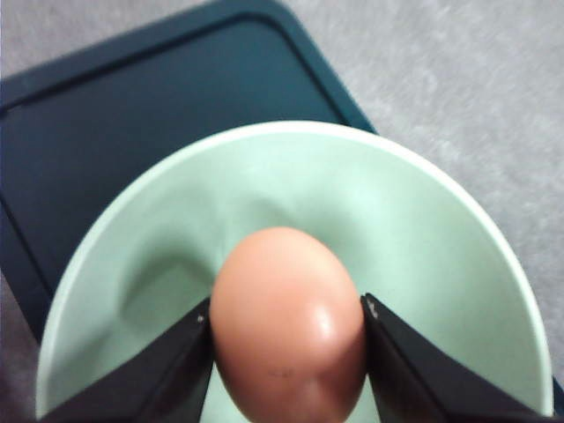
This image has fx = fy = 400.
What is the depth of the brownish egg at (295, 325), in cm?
10.6
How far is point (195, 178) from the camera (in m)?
0.128
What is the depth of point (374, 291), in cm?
16.5
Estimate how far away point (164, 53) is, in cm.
19.0
